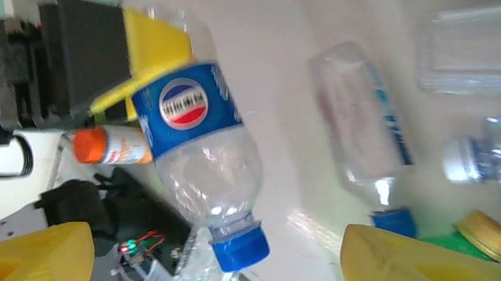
After rotating the image 180 degrees, does the blue-labelled bottle at <202, 148> appear to the left of the yellow cap at <478, 226>? Answer: No
If my eyes are on the blue-labelled bottle at <202, 148> and I'm where the camera is, should I glance right or left to spot the yellow cap at <478, 226>? Answer: Right
A scan reads the image's pixels row by row starting from the bottom. Which does it reach first, the yellow cap at <478, 226> or the blue-labelled bottle at <202, 148>? Answer: The yellow cap
